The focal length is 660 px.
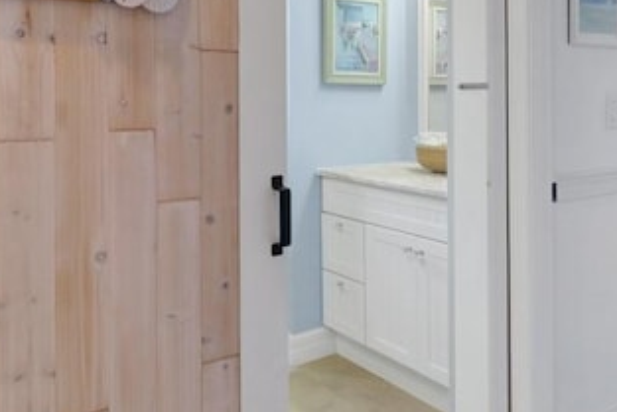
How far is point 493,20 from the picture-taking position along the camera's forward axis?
1.87m

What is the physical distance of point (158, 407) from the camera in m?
1.16

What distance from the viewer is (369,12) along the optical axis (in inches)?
127

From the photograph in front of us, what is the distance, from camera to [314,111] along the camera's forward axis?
3120 mm

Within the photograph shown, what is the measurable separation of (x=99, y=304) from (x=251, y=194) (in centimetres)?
32

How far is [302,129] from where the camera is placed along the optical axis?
10.1 feet

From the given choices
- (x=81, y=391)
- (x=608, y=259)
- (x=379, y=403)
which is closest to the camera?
(x=81, y=391)

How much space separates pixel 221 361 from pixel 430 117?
243 cm

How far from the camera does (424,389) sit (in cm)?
283

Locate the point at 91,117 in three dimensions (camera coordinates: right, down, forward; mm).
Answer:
(-343, -142, 1036)

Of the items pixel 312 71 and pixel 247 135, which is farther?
pixel 312 71

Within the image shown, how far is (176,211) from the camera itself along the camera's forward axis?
1.14 meters

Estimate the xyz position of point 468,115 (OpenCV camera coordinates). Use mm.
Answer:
(485, -277, 1962)

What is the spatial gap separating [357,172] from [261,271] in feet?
6.08

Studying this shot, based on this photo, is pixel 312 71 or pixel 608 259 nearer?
pixel 608 259

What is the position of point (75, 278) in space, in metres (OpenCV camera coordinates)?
(-0.37, 0.11, 1.06)

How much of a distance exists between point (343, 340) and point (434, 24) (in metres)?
1.64

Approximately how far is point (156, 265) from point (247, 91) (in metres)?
0.34

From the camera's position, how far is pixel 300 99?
121 inches

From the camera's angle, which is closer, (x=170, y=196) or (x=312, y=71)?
(x=170, y=196)

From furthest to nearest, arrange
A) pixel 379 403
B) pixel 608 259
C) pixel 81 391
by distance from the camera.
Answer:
pixel 379 403 > pixel 608 259 > pixel 81 391

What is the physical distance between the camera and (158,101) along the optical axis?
1094 millimetres

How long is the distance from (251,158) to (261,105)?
0.33ft
